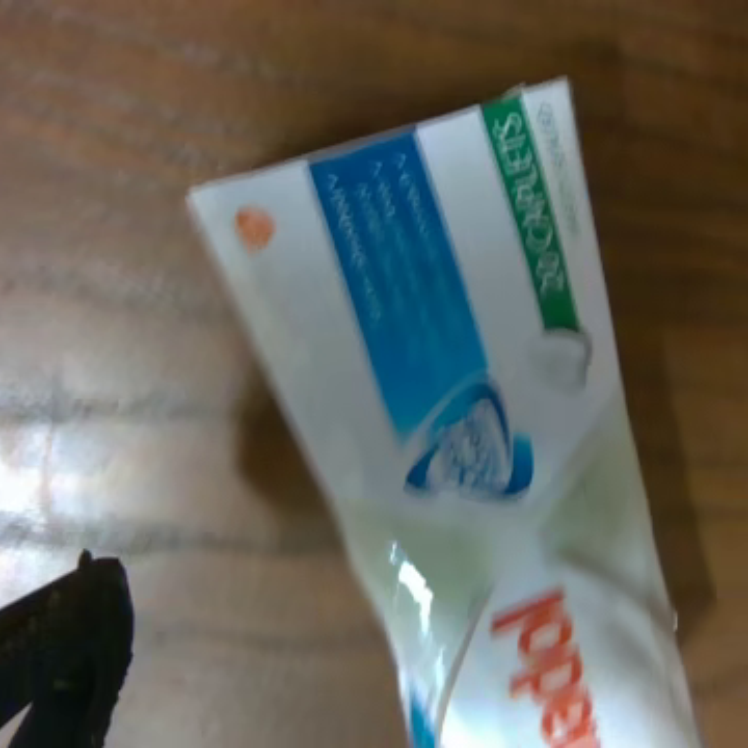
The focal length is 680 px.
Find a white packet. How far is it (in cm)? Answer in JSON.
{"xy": [406, 246], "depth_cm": 8.5}
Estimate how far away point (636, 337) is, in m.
0.125
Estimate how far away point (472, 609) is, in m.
0.095
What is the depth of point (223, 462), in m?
0.122
